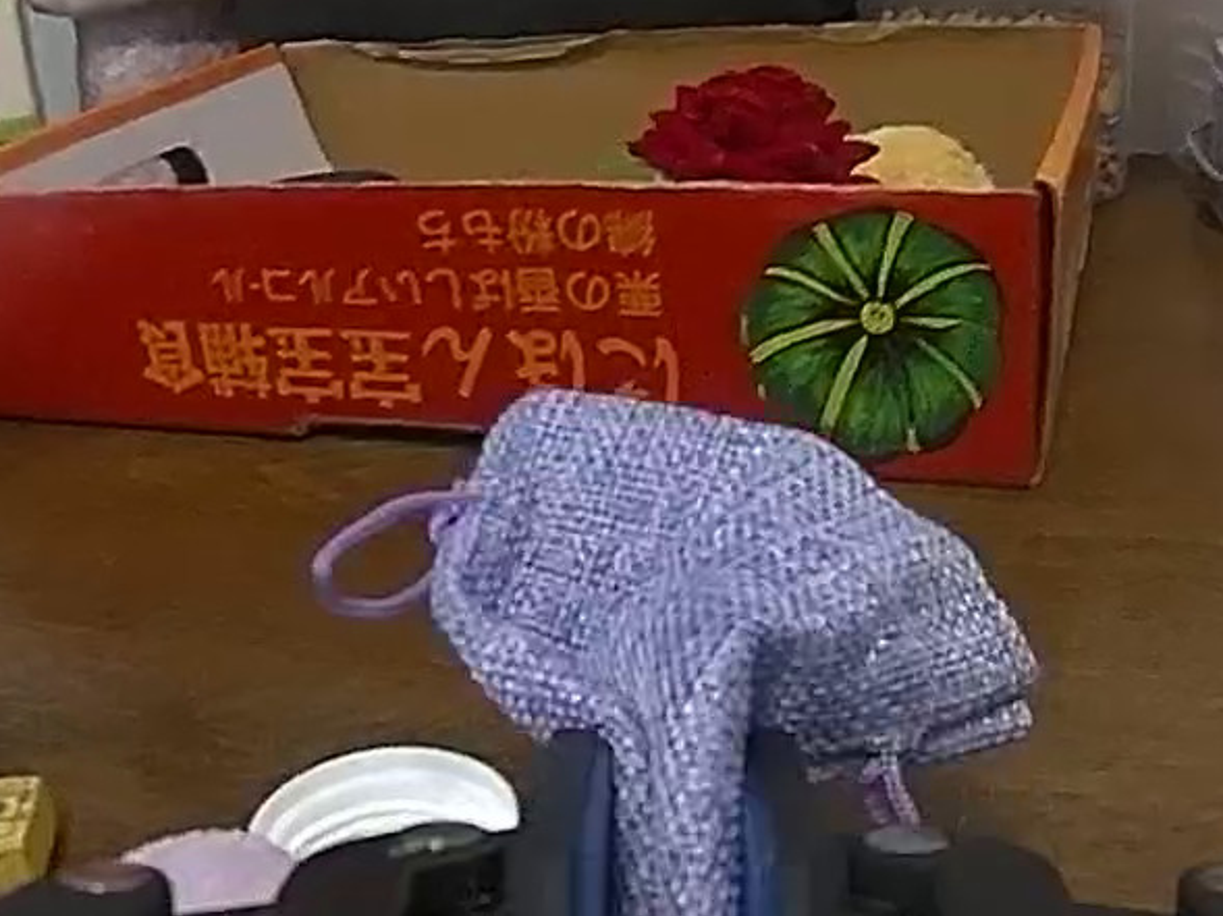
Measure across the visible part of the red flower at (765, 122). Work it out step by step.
Actual size ≈ 4.8 cm
Edge pixels: (651, 121), (846, 124)
Apparent size = √((846 − 651)² + (124 − 121)²) = 195 px
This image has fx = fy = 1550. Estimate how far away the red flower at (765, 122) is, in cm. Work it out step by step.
Distance from the camera = focal length × actual size / apparent size = 1550 × 4.8 / 195 = 38.2 cm
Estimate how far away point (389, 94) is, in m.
0.598
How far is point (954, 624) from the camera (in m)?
0.156
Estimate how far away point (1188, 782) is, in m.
0.240
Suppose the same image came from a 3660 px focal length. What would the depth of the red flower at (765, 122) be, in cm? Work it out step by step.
Distance from the camera = focal length × actual size / apparent size = 3660 × 4.8 / 195 = 90.1 cm
